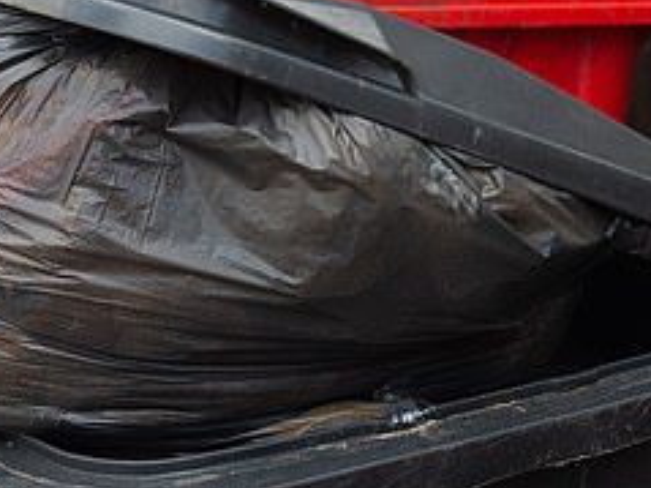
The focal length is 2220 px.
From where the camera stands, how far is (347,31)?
2243 millimetres

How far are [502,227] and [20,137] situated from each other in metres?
0.53

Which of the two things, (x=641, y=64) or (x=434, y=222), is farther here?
(x=641, y=64)

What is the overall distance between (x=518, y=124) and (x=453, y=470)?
0.38 m

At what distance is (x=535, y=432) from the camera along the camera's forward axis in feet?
7.81

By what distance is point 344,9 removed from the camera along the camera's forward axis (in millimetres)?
2335

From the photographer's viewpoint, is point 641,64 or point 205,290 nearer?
point 205,290

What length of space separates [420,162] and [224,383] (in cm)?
30

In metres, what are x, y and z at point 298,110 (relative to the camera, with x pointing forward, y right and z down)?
(2.26, -0.03, -0.14)

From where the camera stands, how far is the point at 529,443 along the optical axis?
2.38 metres

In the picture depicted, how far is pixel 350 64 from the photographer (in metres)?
2.28

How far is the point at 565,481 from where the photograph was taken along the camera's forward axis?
250 centimetres

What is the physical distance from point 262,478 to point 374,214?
0.29 meters

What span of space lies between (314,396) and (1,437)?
334 millimetres

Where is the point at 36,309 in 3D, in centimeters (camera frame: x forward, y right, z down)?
(222, -29, 7)

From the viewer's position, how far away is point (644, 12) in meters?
4.34

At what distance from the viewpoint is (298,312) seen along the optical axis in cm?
228

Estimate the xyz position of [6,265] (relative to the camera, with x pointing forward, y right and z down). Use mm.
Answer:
(2207, -318, 22)

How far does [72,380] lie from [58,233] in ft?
0.53

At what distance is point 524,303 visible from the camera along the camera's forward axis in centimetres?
250
